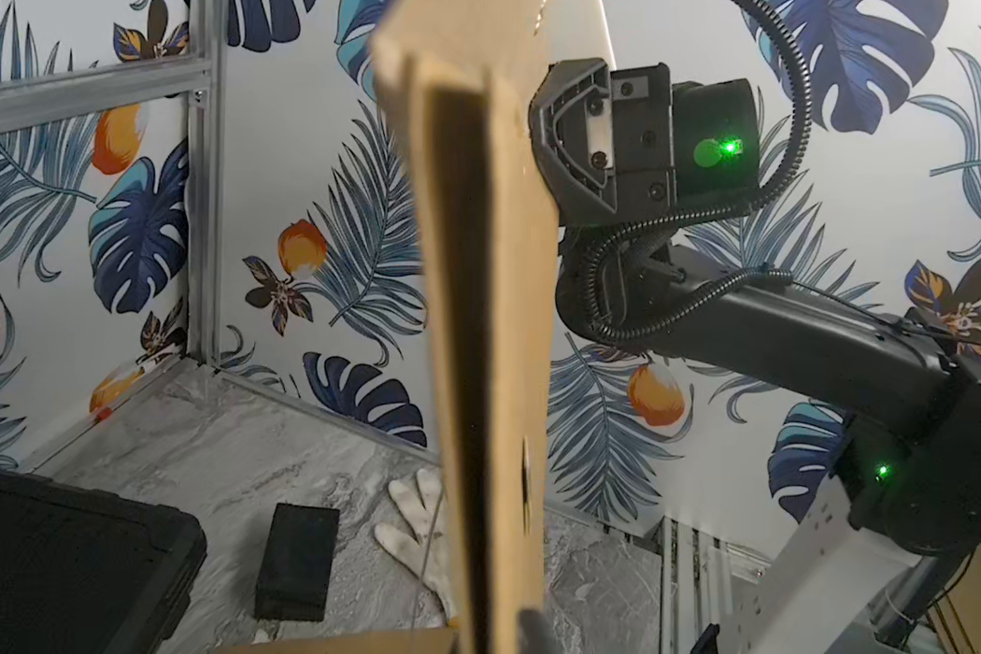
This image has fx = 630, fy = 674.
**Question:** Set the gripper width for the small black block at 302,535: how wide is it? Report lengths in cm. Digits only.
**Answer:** 6.9

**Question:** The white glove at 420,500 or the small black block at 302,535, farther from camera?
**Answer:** white glove

